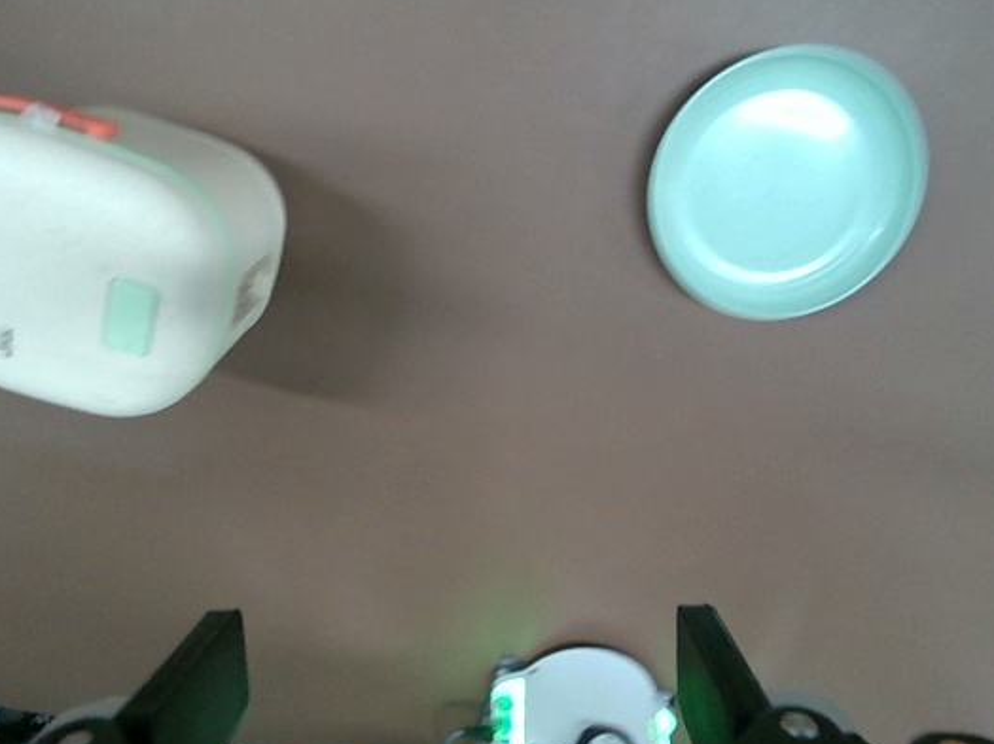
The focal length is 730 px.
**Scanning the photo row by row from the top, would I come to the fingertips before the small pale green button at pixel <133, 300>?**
No.

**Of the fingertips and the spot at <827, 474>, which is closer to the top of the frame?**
The spot at <827, 474> is nearer the top of the frame than the fingertips.

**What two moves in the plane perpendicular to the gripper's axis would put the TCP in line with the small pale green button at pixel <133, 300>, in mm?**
Move 207 mm to the left and 47 mm up.

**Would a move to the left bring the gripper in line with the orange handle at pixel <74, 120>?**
yes

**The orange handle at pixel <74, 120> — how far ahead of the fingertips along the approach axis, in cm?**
28.1 cm forward.

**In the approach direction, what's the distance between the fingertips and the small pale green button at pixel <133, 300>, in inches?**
10.3 in from the fingertips.

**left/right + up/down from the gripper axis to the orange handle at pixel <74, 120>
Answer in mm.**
In the gripper's frame, pointing the fingers straight at the orange handle at pixel <74, 120> calls for a shift of 244 mm to the left and 150 mm up.

